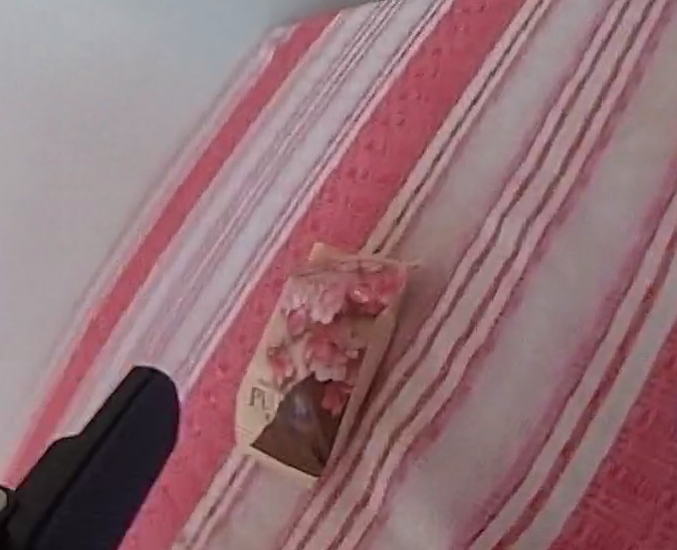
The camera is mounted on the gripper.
Do you see a small pink-flowered sachet anywhere?
Yes
What depth would a depth sensor at the camera report for point x=85, y=57 (centimetres)?
41.2 cm
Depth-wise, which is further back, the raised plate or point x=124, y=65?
No raised plate in this image
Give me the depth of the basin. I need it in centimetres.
Not visible
depth from camera for point x=447, y=466
I need it in centimetres.
15.5 cm
